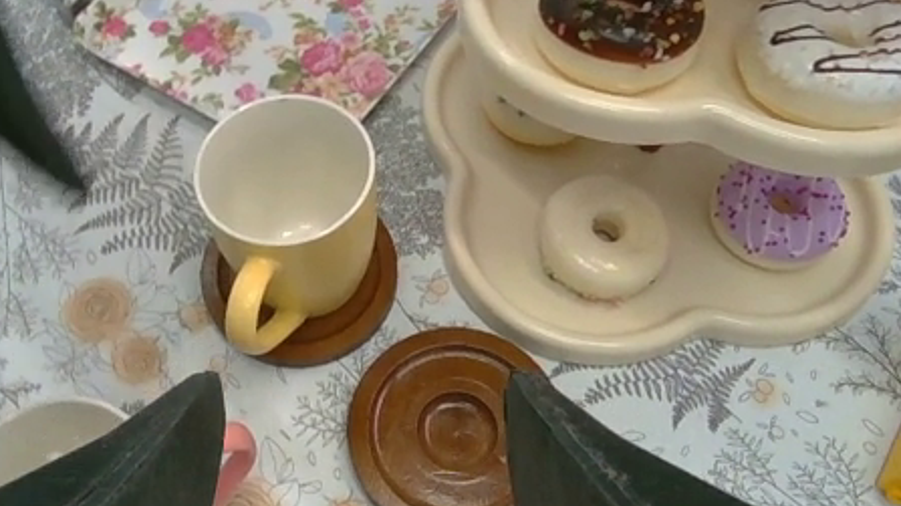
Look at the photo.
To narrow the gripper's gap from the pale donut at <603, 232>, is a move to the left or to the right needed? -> right
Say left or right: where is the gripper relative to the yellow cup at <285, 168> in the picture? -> right
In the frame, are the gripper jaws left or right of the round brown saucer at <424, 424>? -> left
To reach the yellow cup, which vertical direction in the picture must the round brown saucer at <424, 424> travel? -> up
